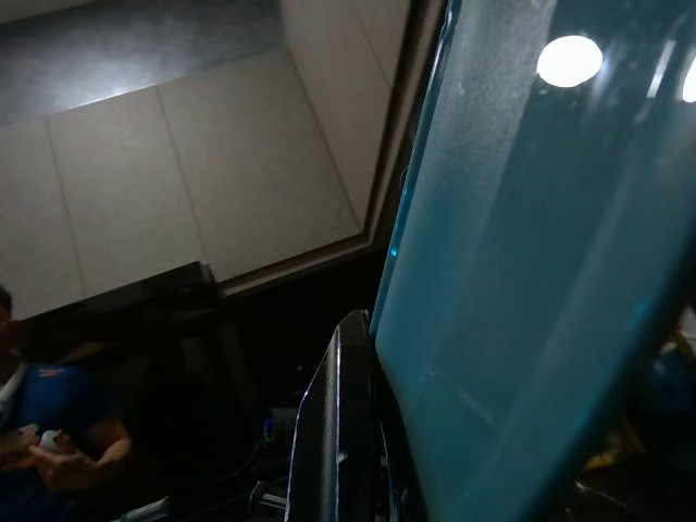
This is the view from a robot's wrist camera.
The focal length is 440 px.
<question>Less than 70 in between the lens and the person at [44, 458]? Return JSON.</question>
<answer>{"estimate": true}</answer>
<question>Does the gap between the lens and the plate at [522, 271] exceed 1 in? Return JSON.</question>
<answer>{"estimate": true}</answer>
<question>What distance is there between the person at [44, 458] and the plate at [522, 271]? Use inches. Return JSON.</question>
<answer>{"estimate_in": 40.9}</answer>
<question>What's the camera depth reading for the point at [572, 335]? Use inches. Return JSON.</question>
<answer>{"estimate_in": 2.2}</answer>
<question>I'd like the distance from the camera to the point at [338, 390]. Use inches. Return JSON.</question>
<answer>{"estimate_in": 3.1}</answer>
